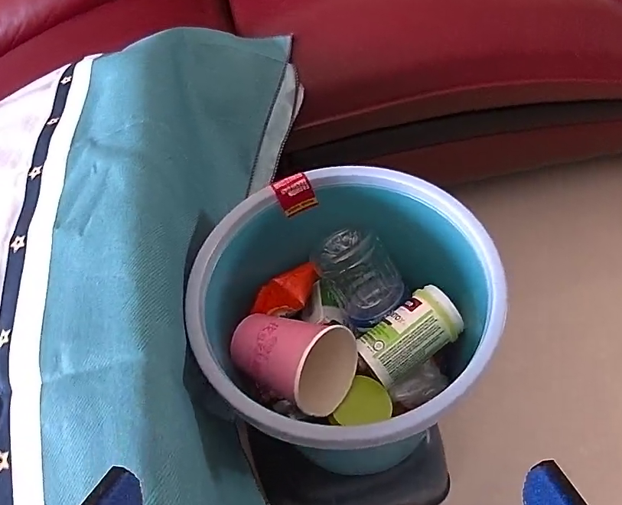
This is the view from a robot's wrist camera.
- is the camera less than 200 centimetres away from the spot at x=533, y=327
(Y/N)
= Y.
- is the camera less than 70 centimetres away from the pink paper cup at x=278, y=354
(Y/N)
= Y.
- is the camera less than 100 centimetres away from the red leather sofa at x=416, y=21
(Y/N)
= Y.
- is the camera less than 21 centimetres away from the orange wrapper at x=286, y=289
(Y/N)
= N.
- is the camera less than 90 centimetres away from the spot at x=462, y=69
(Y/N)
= Y.
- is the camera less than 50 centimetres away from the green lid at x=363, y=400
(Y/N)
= Y.
